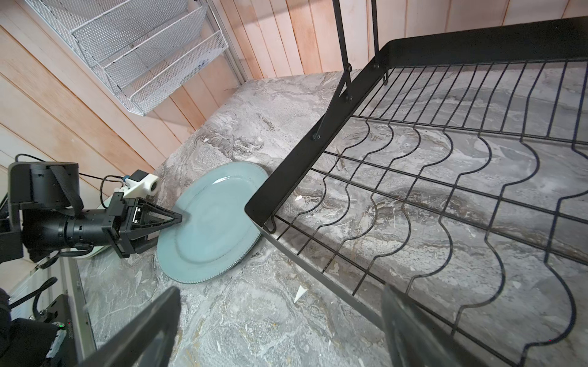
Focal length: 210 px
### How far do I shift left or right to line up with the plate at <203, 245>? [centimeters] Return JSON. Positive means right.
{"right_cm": -12.4}

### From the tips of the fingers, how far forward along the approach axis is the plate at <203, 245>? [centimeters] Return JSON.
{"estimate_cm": 20.0}

